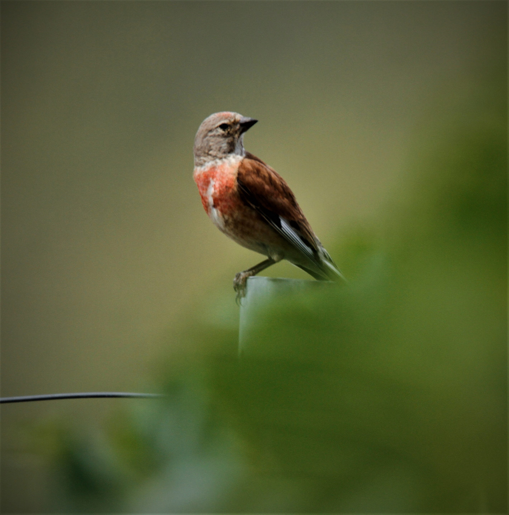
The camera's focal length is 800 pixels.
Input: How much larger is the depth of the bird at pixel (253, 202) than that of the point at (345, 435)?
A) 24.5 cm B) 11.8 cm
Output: A) 24.5 cm
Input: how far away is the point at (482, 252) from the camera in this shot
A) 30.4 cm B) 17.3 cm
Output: B) 17.3 cm
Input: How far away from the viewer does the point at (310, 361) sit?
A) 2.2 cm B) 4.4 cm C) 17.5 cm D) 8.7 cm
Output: C) 17.5 cm
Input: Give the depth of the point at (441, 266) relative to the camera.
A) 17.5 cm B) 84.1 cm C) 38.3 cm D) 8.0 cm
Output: A) 17.5 cm
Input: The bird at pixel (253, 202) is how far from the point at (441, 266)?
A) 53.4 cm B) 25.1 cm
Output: B) 25.1 cm
